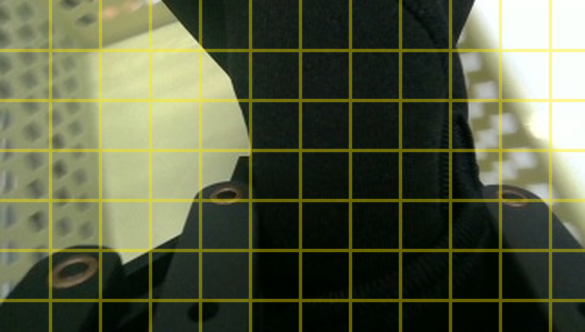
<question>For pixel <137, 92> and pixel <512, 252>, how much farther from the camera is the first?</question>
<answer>Something like 7.5 inches.</answer>
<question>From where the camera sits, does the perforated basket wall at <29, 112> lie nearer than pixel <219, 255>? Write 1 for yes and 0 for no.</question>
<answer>0</answer>
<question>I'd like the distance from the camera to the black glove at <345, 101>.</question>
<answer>Approximately 2.7 inches.</answer>
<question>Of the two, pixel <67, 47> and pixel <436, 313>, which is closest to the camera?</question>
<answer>Pixel <436, 313> is closer to the camera.</answer>
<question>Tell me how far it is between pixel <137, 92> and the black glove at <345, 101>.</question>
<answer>They're about 8.5 inches apart.</answer>
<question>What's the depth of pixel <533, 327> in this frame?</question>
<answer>Roughly 2.1 inches from the viewpoint.</answer>
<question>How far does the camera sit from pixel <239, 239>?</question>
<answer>Somewhere near 2.7 inches.</answer>
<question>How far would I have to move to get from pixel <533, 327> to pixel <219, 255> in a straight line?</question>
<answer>I get 1.9 inches.</answer>
